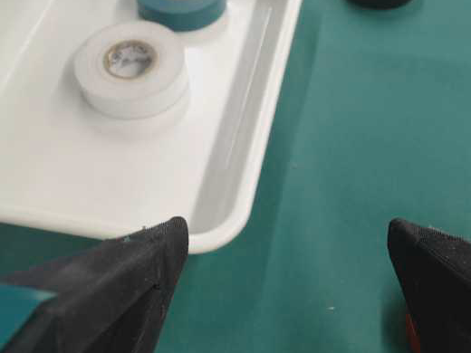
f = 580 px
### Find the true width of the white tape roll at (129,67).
7.3 centimeters

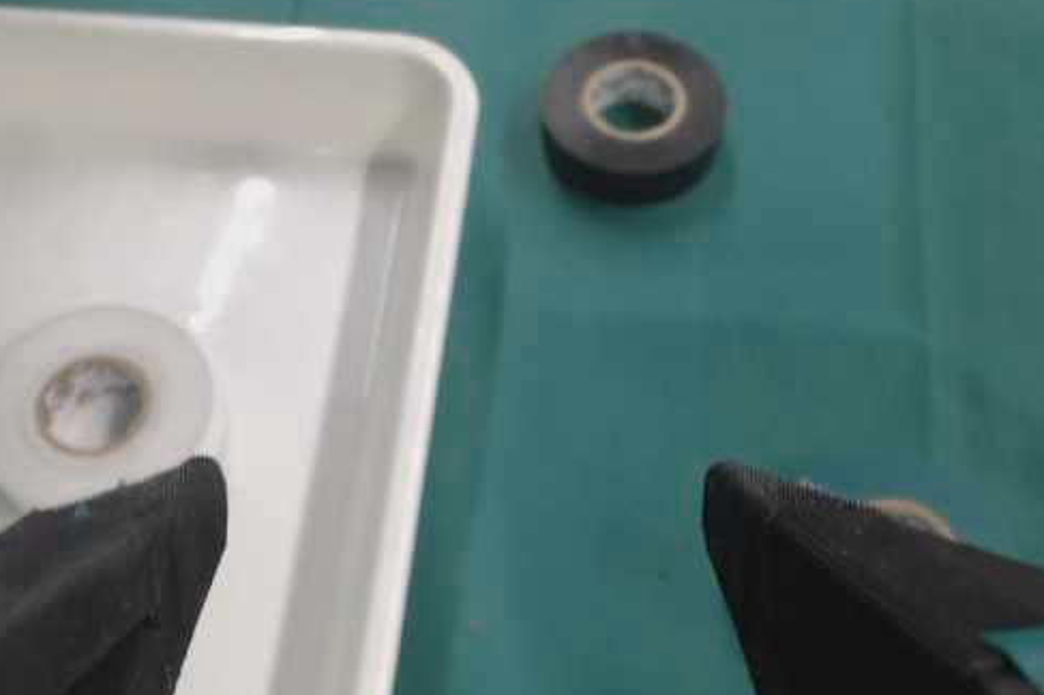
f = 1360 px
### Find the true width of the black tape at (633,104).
6.4 centimeters

